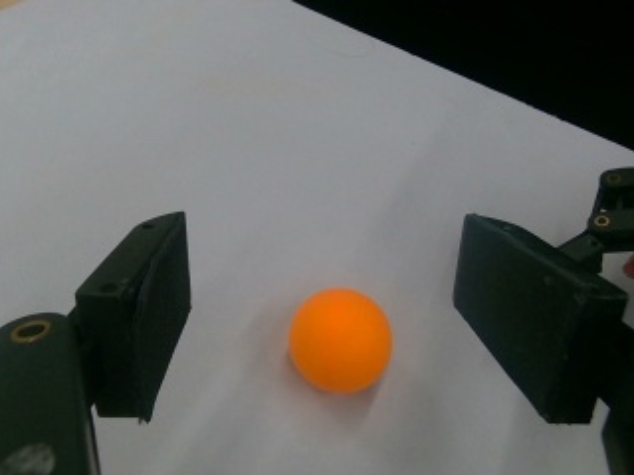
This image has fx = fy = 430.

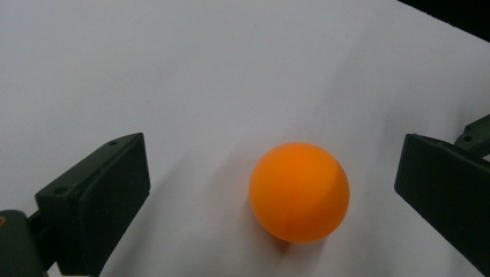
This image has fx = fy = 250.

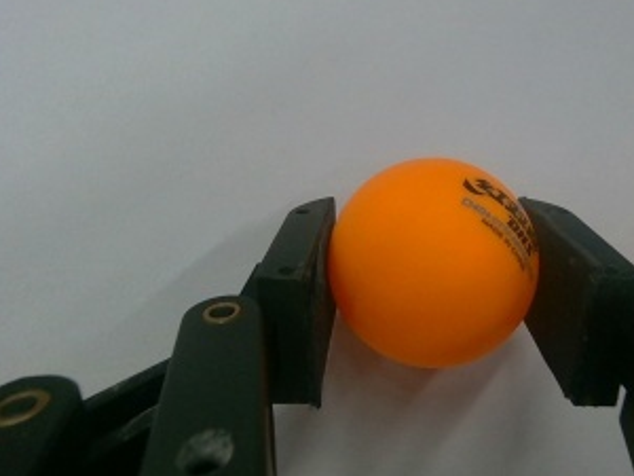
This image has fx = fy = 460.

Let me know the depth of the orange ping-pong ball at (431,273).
2.6 inches
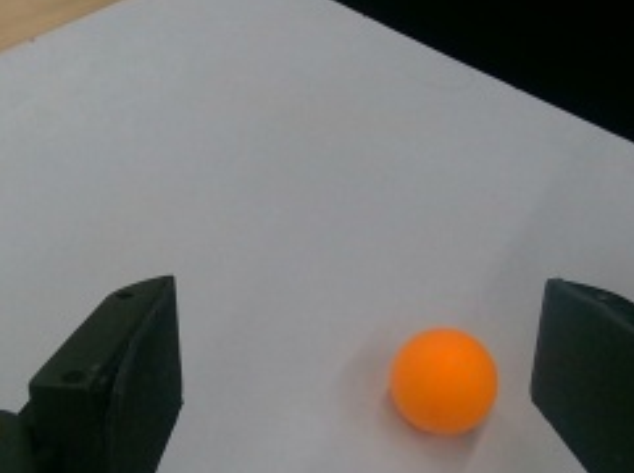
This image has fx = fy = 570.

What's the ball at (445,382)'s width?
1.5 inches
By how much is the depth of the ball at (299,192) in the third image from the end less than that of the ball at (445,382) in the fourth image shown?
4.6 inches
